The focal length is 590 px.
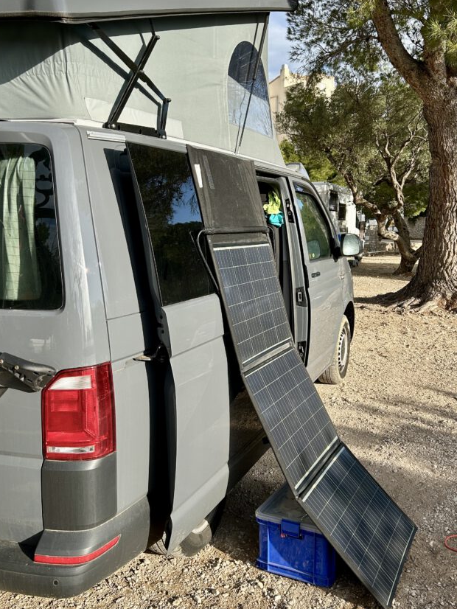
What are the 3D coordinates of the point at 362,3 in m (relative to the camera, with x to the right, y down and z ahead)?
(1.73, -3.89, 7.71)

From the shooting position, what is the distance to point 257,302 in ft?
10.5

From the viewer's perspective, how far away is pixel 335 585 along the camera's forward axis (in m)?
2.98

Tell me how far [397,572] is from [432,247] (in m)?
8.48

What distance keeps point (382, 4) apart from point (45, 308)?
341 inches

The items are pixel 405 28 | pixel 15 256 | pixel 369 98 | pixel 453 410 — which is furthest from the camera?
pixel 369 98

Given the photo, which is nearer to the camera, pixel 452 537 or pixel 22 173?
pixel 22 173

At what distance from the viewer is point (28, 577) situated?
2.09 metres

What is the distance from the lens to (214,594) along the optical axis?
2.88 m

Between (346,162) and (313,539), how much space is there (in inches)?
718

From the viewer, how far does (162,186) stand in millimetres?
2597

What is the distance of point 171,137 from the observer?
3198 millimetres

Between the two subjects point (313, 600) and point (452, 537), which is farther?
point (452, 537)

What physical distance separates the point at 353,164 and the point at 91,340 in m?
19.1

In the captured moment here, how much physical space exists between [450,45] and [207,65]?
5.14 m

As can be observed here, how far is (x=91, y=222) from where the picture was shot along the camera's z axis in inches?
86.9

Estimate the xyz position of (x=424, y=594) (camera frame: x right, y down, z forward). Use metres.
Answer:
(0.97, 1.44, 2.91)

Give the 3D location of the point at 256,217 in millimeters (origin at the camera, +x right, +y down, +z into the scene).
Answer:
(168, -516, 3505)

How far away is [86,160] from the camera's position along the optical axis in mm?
2253

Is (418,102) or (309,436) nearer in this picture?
(309,436)

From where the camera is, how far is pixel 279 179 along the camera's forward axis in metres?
4.44

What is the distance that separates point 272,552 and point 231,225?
171 centimetres

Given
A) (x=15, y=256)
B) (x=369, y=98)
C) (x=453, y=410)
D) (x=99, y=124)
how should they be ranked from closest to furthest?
1. (x=15, y=256)
2. (x=99, y=124)
3. (x=453, y=410)
4. (x=369, y=98)
